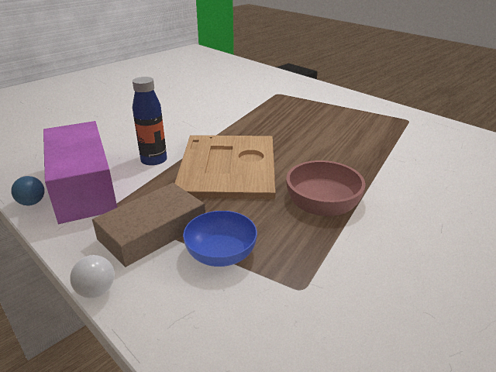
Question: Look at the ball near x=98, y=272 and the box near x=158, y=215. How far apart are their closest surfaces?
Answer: ~0.019 meters

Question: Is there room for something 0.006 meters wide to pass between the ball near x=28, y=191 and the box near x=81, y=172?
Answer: yes

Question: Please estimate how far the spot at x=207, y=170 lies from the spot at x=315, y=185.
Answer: ~0.163 meters

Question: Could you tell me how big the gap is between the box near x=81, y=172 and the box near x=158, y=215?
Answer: ~0.035 meters

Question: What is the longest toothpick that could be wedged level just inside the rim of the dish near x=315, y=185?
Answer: ~0.097 meters

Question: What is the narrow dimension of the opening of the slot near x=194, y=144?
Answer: ~0.011 meters

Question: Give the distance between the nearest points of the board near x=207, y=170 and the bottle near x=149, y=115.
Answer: ~0.029 meters

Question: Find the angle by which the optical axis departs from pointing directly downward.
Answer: ~57°

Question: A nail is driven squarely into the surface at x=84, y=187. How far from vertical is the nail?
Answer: ~90°

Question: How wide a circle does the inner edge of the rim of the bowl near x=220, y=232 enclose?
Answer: ~0.081 meters

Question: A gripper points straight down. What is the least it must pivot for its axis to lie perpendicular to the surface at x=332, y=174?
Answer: ~70°

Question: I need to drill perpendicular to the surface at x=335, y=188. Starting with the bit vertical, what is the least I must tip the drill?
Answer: ~0°

